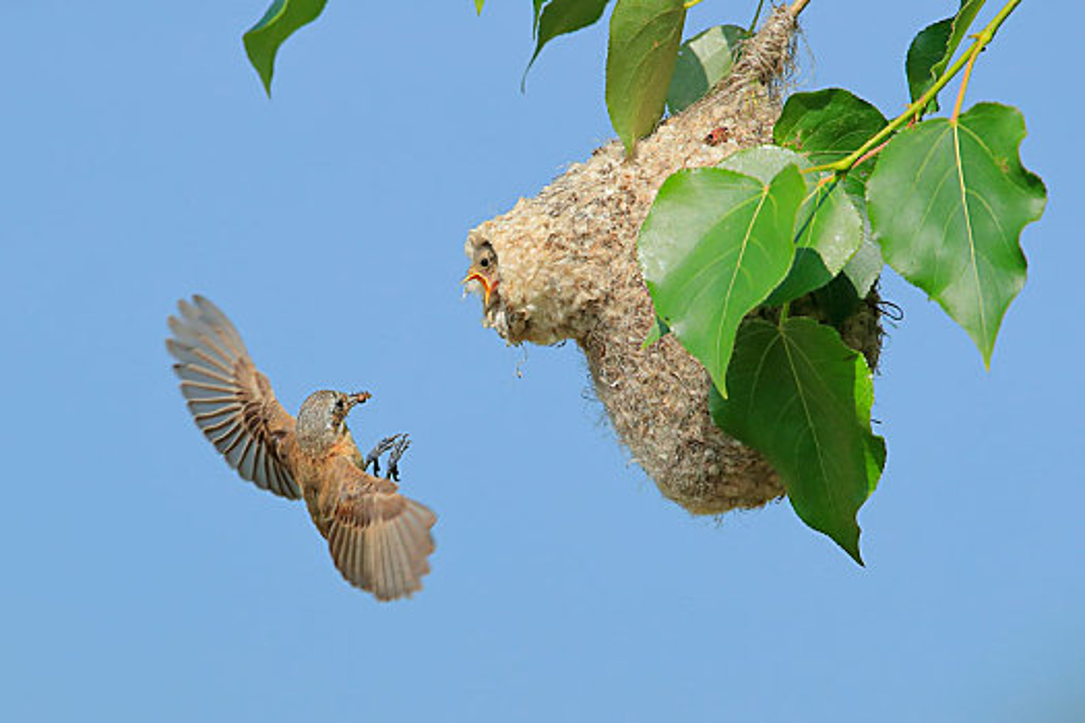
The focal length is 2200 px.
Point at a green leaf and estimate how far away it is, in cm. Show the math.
Pixel: (959, 213)
Edges: (947, 118), (988, 366)
Apparent size = √((988 - 947)² + (366 - 118)²) = 251 px
Actual size ≈ 8.0 cm
Depth = focal length · actual size / apparent size = 2200 · 8.0 / 251 = 70.1 cm
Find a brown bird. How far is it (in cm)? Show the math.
Pixel: (304, 455)
Edges: (170, 317), (422, 575)
Apparent size = √((422 - 170)² + (575 - 317)²) = 361 px
Actual size ≈ 14.3 cm
Depth = focal length · actual size / apparent size = 2200 · 14.3 / 361 = 87.1 cm
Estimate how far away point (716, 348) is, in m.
0.674
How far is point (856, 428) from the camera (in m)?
0.745
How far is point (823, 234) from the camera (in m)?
0.720
